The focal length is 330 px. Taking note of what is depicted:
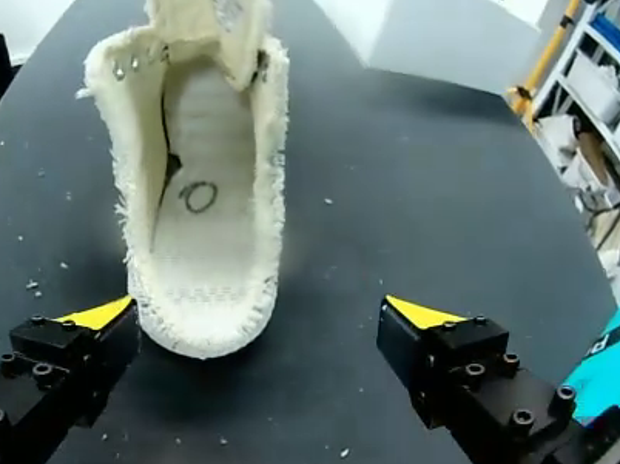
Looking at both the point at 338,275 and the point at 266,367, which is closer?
the point at 266,367

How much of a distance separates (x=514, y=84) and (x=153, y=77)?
53.5 cm

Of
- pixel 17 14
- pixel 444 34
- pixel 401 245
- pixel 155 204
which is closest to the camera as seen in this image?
pixel 155 204

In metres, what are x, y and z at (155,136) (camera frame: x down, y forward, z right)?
(-0.056, 0.173, -0.092)

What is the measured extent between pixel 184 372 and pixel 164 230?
0.259ft

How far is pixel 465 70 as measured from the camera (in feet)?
1.264

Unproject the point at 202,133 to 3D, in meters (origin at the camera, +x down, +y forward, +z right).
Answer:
(-0.067, 0.206, -0.072)

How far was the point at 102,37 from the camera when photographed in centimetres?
27.2

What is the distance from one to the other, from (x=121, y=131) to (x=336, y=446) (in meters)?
0.187

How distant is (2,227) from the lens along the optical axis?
14.1 cm

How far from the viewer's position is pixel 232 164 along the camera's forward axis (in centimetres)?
20.6

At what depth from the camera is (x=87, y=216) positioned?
16.8 cm

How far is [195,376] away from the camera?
145mm

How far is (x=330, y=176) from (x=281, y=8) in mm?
335

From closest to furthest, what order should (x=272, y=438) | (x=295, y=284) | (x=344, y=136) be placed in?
(x=272, y=438) → (x=295, y=284) → (x=344, y=136)

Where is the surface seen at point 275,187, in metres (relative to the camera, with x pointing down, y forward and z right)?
(-0.019, 0.140, -0.015)

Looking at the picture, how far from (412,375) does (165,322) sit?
0.089m

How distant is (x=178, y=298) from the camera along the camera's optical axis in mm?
152

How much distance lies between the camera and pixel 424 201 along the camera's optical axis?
25.4 centimetres

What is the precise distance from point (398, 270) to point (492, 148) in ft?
0.776

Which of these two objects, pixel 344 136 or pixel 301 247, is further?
pixel 344 136

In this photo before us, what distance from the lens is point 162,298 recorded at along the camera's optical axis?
0.118 meters

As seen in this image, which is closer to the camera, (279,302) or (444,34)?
(279,302)
